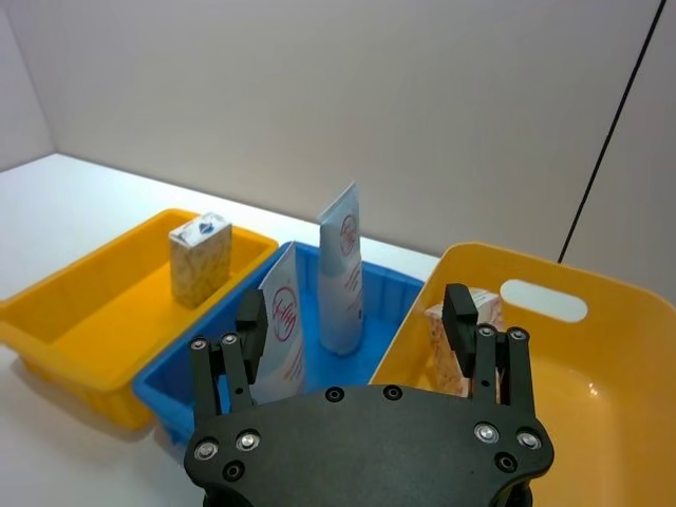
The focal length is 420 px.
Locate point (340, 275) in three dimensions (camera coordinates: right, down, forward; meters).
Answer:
(0.001, 0.020, 0.352)

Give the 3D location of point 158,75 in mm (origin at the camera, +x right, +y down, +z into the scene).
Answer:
(-272, -265, 619)

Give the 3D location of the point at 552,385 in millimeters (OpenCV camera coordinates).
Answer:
(206, 129, 397)

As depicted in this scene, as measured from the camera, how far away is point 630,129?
0.41 m

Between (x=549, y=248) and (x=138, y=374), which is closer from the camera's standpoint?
(x=138, y=374)

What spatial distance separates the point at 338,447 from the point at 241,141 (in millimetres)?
582

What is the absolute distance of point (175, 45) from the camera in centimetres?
58.1

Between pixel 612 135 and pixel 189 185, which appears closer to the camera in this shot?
pixel 612 135

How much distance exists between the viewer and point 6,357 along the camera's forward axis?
1.346ft

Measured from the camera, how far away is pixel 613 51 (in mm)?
381

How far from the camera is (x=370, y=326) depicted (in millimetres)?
452

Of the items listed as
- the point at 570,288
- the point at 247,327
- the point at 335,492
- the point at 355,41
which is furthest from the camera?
the point at 355,41

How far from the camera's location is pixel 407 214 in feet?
1.89

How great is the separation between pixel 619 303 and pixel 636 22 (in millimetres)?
250

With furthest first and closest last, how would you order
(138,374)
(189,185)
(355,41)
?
(189,185), (355,41), (138,374)

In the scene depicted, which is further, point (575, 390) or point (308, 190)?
point (308, 190)

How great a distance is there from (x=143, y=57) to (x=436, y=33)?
439mm

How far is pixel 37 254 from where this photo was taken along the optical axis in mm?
553

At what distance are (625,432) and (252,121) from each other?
1.829 ft

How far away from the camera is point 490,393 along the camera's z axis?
0.13 metres

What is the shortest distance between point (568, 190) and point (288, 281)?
0.36 m

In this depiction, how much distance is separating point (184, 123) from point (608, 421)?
2.180 ft

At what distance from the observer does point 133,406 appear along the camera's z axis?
334mm
